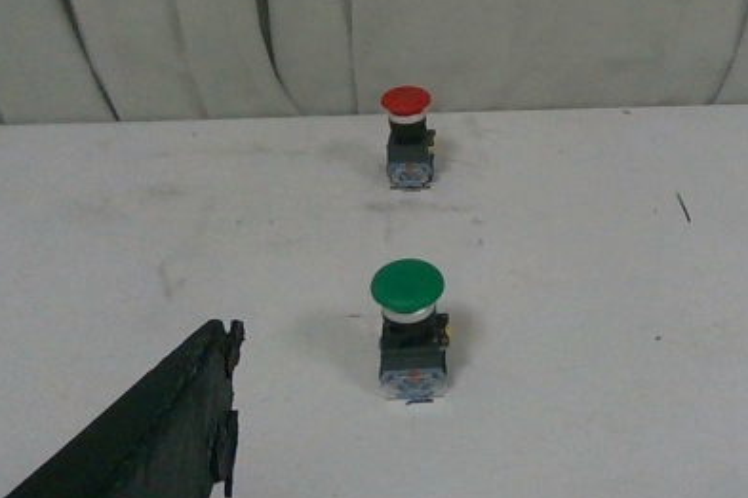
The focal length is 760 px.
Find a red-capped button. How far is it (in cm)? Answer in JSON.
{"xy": [402, 101], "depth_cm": 57.5}
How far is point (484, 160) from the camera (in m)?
0.643
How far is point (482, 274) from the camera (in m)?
0.516
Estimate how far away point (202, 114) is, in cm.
71.8
